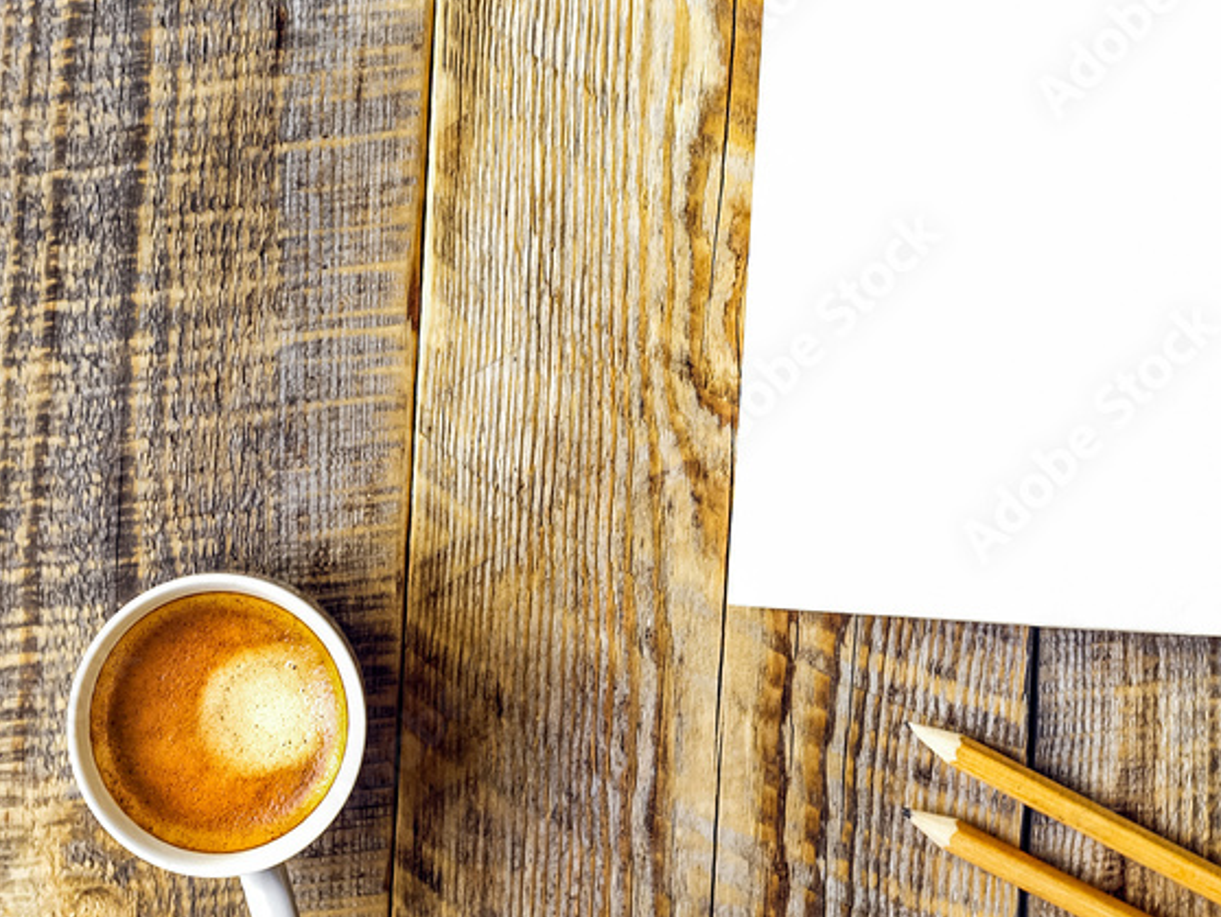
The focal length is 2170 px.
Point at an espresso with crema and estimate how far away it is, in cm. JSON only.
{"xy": [219, 723], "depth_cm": 48.8}
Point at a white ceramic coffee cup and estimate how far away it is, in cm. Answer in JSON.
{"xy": [257, 856], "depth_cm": 46.5}
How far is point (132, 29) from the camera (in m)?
0.504
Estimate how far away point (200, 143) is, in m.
0.505
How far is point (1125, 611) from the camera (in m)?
0.502
